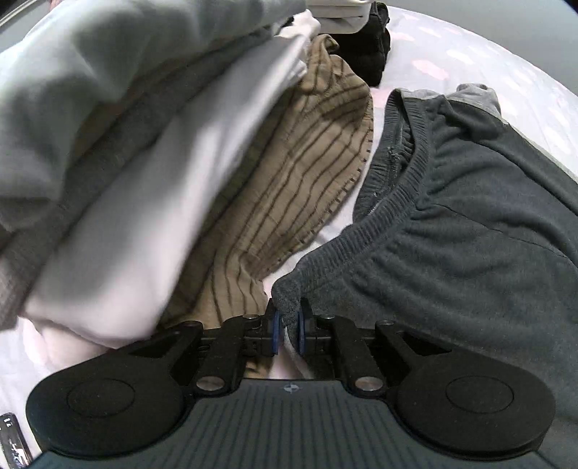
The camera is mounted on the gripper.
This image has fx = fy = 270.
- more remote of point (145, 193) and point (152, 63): point (145, 193)
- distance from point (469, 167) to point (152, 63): 0.30 m
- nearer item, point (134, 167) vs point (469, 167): point (134, 167)
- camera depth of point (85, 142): 0.06 m
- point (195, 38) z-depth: 0.06 m
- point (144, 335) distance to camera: 0.08 m
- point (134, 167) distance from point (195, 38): 0.05 m
